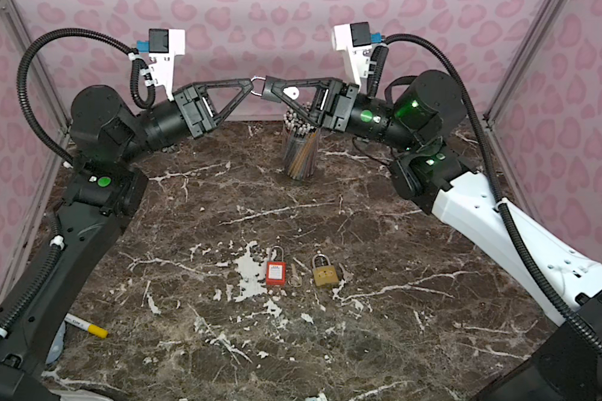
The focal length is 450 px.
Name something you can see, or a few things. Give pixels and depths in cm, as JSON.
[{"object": "red safety padlock", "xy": [277, 273], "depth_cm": 92.5}, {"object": "brass padlock", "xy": [325, 274], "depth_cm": 92.9}]
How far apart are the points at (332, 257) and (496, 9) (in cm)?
67.4
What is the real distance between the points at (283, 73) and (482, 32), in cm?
48.3
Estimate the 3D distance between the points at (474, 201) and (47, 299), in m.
0.477
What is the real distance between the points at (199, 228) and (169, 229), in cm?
6.8
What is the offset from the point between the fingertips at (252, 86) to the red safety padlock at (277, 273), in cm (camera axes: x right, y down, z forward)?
4.9, 33.3, 32.1
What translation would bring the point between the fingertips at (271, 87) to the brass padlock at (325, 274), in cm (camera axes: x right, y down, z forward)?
12.3, 33.5, 33.0
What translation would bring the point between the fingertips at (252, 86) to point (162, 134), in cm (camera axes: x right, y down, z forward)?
-11.4, 6.6, -3.5
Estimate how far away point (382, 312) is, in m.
0.889
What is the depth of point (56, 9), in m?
1.012
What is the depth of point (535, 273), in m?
0.438
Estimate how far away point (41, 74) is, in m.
1.118
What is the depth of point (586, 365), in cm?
43.3
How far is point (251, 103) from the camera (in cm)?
60.8
